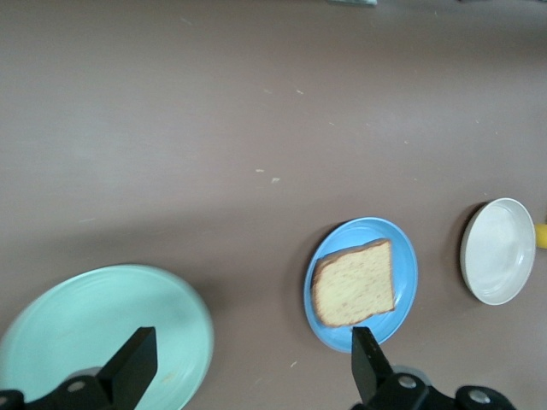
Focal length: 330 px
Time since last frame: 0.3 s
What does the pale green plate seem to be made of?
Smooth plastic, it seems
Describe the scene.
A slice of bread rests on a blue plate in the middle of a plain greyish-brown surface. A large pale green plate is at the lower left, and a white round dish with a bit of yellow beside it is at the right. Two black gripper fingers reach in from the bottom edge.
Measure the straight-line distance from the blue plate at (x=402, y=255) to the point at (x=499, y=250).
10.2 inches
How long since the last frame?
It has been 0.3 s since the last frame.
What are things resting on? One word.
Table
